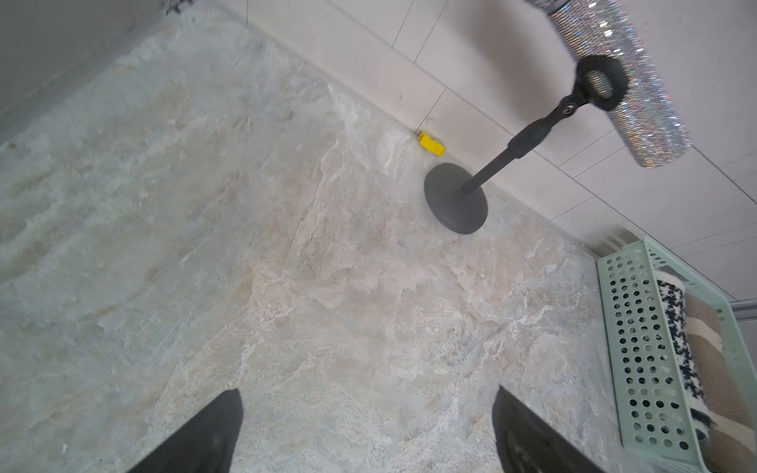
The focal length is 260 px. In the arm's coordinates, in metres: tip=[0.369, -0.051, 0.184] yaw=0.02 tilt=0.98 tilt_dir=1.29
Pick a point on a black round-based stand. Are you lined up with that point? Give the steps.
Black round-based stand: at (461, 211)
Spot straight below the gripper: (293, 387)
Gap right in the picture ≈ 0.209 m
Gap up in the picture ≈ 0.213 m
Picture right, in the arm's axes = (cos(yaw), sin(yaw)) = (cos(0.02), sin(0.02)) = (1.000, 0.020)
Picture up, in the arm's axes = (-sin(yaw), cos(yaw)) = (-0.020, 1.000)
Move = gap right × picture right + gap up × picture up = 0.209 × (1.000, 0.020) + 0.213 × (-0.020, 1.000) = (0.205, 0.217) m
Goal = tip + move = (0.369, -0.051) + (0.205, 0.217) = (0.574, 0.166) m
Length of the move = √(0.205² + 0.217²) = 0.299 m
Lined up (within 0.02 m)? 0.299 ≥ 0.02, so no
